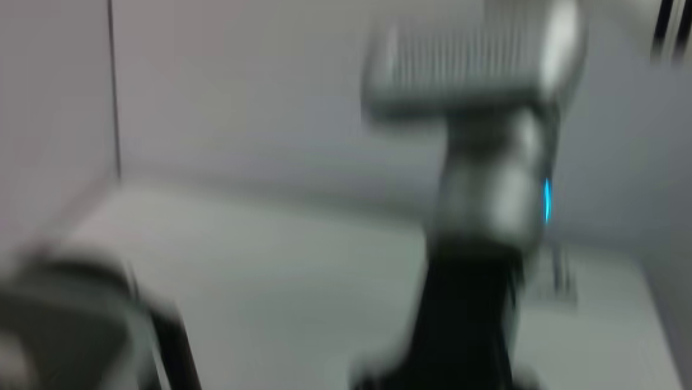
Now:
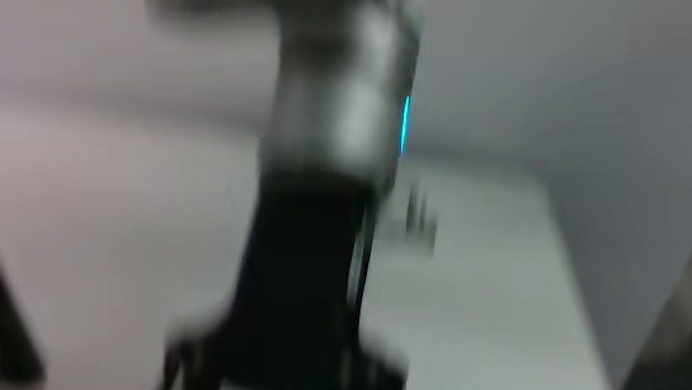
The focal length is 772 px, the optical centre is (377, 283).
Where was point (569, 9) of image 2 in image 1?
[651, 147]
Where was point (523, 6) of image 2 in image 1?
[609, 145]
